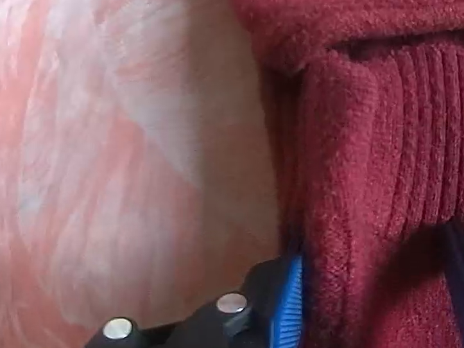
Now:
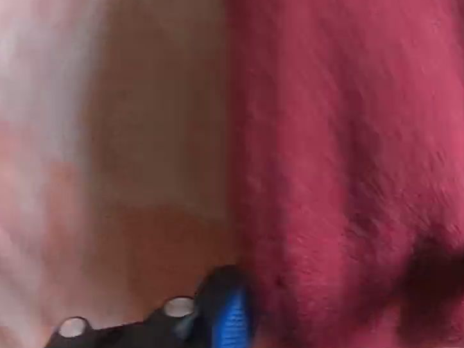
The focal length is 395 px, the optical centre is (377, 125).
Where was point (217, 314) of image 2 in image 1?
on the gripper
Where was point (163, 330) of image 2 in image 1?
on the gripper
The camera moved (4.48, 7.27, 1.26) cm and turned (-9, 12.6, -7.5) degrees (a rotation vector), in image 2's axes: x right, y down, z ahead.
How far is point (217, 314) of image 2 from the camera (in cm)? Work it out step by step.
Same point in image 1: it moves with the camera, so can't triangulate
Estimated depth: about 7.7 cm
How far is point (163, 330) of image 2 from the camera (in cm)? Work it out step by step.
Same point in image 1: it moves with the camera, so can't triangulate
Estimated depth: about 6.5 cm
